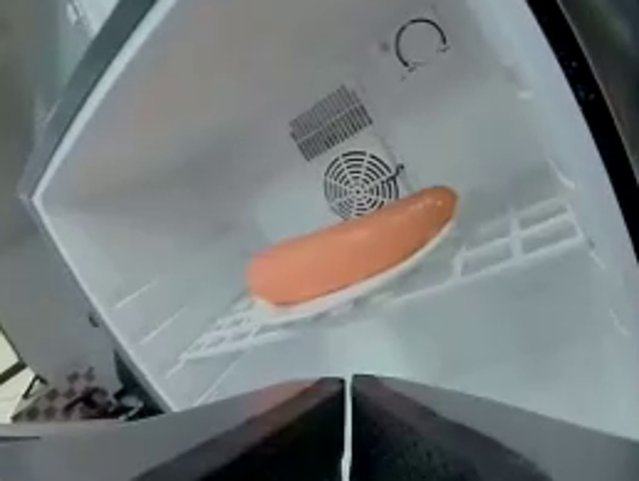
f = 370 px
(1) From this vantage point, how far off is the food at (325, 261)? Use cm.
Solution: 24.5 cm from the camera.
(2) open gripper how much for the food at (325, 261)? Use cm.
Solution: I'd say 4.0 cm.
